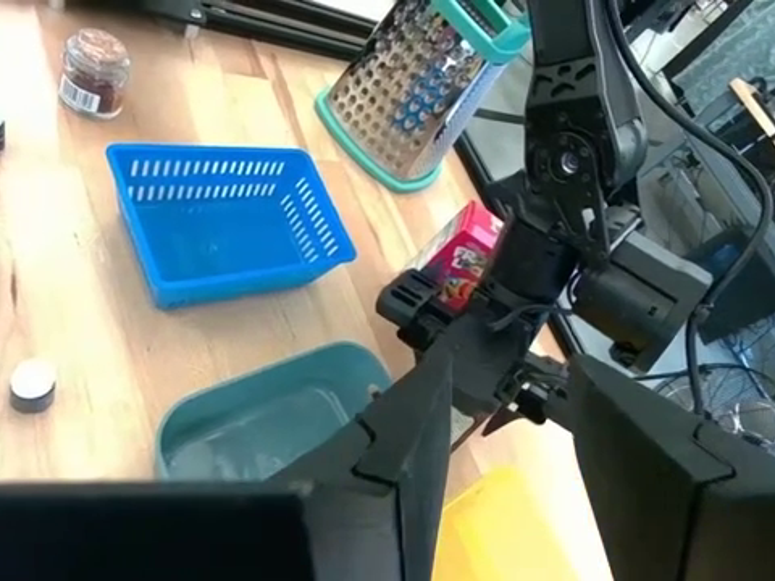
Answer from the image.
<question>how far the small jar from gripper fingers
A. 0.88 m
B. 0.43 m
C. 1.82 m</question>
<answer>B</answer>
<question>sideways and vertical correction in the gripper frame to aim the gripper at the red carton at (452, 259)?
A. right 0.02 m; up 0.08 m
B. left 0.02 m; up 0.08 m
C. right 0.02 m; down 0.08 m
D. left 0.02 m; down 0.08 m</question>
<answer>D</answer>
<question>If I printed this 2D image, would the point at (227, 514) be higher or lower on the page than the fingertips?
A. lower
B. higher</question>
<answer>A</answer>
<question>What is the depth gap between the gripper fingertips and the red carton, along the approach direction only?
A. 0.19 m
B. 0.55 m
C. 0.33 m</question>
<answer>C</answer>
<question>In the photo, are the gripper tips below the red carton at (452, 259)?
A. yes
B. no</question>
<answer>A</answer>
